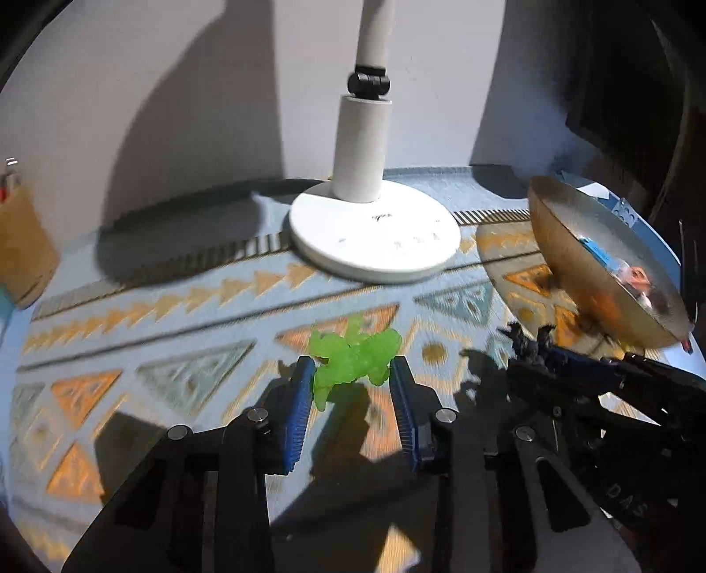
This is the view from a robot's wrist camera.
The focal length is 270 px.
Query: Is it the spot at pixel (433, 469) or the spot at pixel (478, 188) that's closer to the camera?
Result: spot at pixel (433, 469)
Query: Is it the spot at pixel (163, 359) or the spot at pixel (169, 118) that's closer to the camera?
Result: spot at pixel (163, 359)
Query: Is it the spot at pixel (259, 261) or the spot at pixel (287, 131) that's closer to the camera?
Result: spot at pixel (259, 261)
Query: How far is the spot at pixel (183, 266) to the spot at pixel (287, 131)? Use centimetres. Just the number.
Result: 17.2
